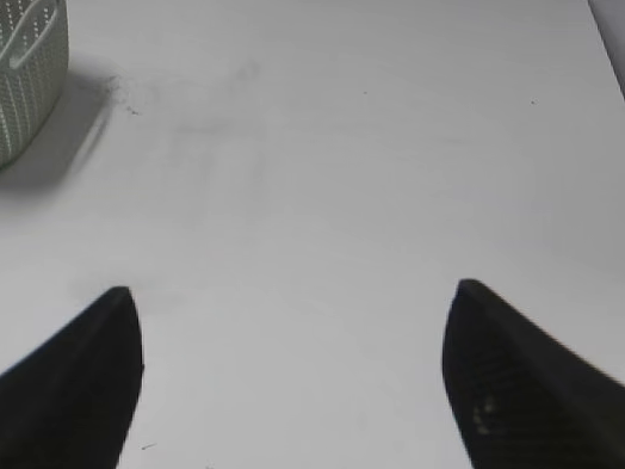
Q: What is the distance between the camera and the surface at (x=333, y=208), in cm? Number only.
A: 41.6
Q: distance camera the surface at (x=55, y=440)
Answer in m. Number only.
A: 0.082
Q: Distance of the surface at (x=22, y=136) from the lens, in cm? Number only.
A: 41.3
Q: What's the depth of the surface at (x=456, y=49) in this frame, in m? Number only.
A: 0.538
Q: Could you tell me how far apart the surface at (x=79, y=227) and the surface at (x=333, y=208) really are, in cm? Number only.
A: 17.3
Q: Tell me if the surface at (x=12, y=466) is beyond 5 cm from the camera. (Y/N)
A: Y
